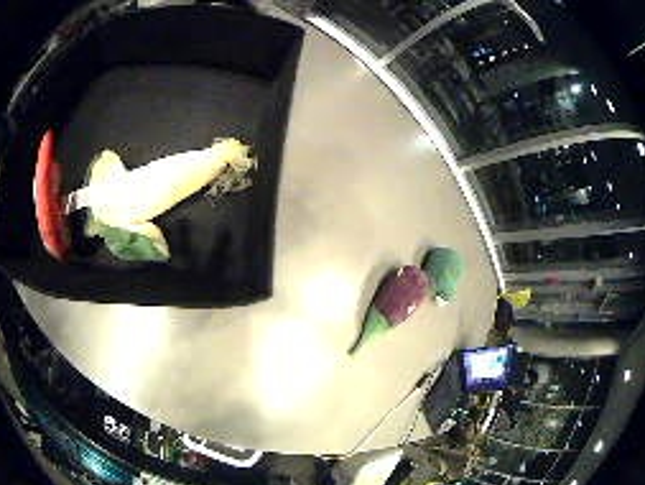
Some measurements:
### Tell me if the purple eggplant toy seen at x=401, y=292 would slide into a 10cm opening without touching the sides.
yes

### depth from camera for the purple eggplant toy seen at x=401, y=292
32.9cm

